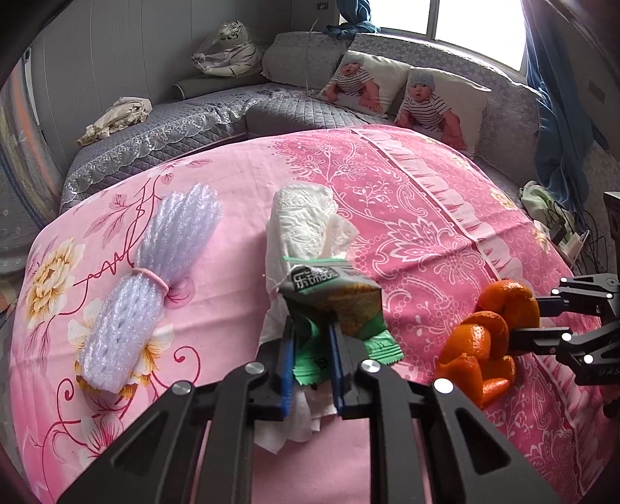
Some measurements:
Between the point at 471,260 and the point at 155,267, the lens is nearest to the point at 155,267.
Between the point at 187,378 and the point at 210,75, the lens is nearest to the point at 187,378.
Between the point at 176,152 and the point at 459,304, the lens is nearest to the point at 459,304.
The depth of the point at 448,175 is 26.1 centimeters.
